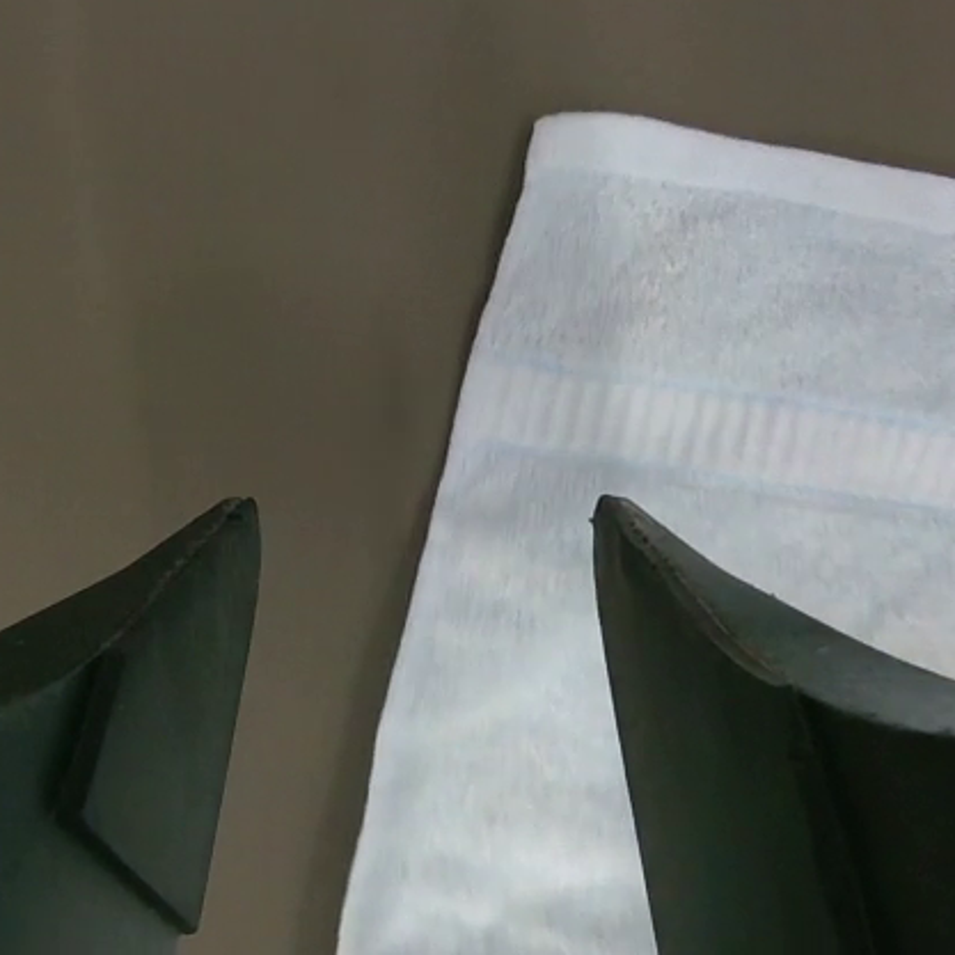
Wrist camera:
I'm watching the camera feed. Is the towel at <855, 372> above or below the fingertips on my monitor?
above
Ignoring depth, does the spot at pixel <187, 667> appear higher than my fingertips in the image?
no
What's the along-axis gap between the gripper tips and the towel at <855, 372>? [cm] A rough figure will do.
6
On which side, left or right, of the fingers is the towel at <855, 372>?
right
